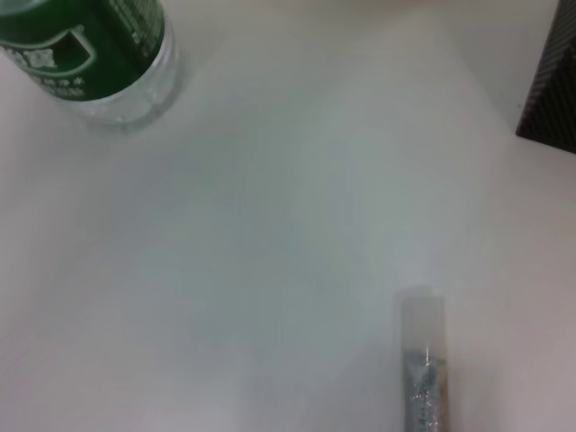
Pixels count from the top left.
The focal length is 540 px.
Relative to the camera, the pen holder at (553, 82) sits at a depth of 181 mm.
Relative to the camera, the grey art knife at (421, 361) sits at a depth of 199 mm.
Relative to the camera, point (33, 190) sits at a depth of 239 mm.
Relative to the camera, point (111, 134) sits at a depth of 242 mm.
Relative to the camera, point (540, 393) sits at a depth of 191 mm.
